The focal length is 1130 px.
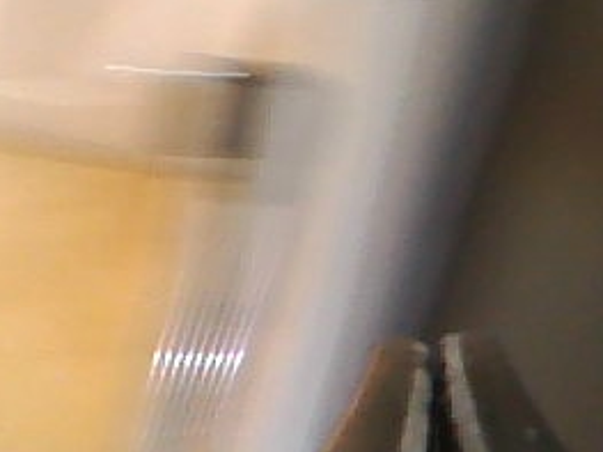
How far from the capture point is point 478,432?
0.092m

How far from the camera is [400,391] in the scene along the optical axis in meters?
0.100

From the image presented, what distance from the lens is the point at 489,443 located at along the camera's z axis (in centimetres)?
9.5

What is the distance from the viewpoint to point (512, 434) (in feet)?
0.316

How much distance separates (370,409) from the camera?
0.101m
